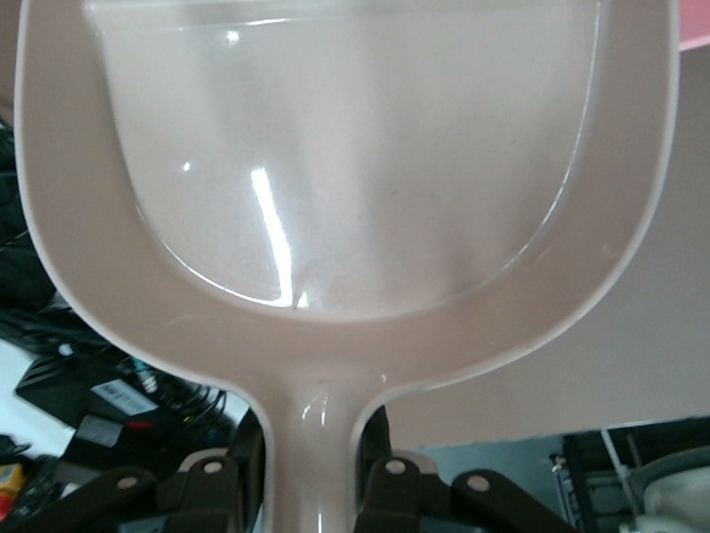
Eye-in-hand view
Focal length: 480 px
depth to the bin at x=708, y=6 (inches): 9.4
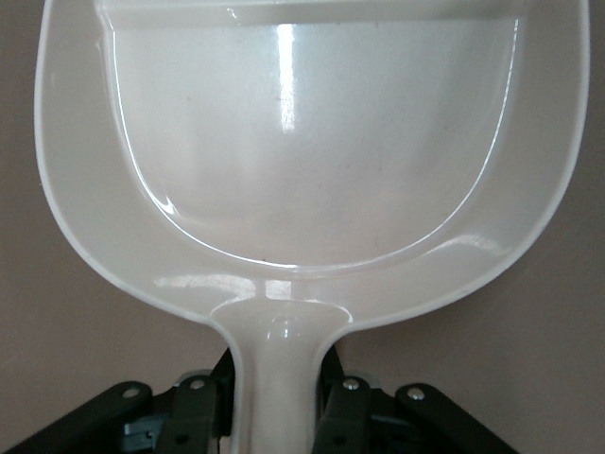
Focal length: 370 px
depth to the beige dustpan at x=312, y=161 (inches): 7.2
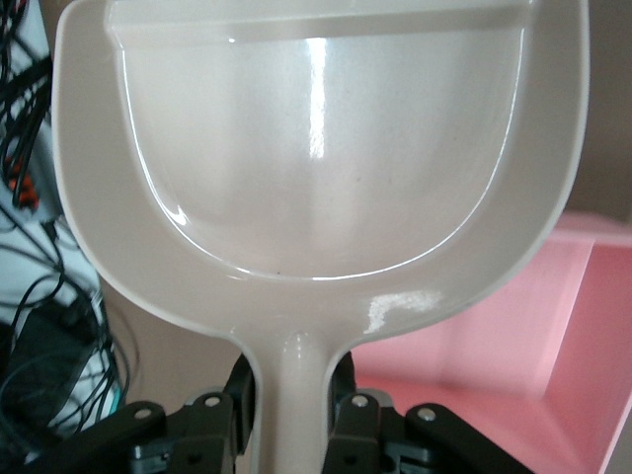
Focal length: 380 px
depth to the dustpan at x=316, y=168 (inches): 7.5
